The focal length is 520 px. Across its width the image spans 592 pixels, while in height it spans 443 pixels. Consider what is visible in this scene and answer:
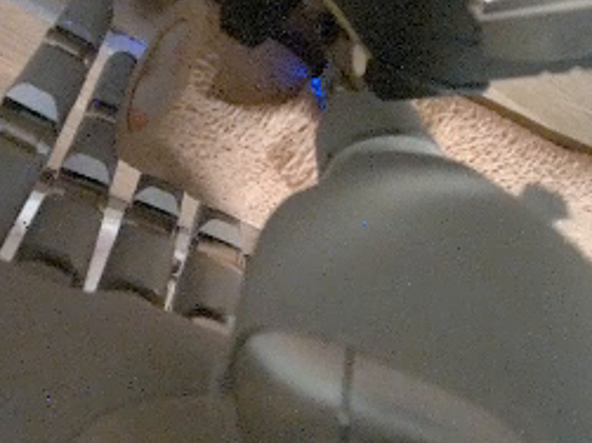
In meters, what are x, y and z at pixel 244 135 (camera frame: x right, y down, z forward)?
(-0.012, -0.018, 0.119)

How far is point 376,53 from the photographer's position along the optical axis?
0.092m

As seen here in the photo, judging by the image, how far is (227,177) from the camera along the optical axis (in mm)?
128

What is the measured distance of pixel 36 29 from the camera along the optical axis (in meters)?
0.183

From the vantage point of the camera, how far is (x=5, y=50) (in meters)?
0.207

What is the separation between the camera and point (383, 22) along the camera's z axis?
0.084 metres

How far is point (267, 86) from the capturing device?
114 millimetres

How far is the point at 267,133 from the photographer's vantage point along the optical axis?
4.69 inches

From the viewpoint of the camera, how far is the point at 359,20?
84 mm

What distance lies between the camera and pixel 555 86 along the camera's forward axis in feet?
0.498
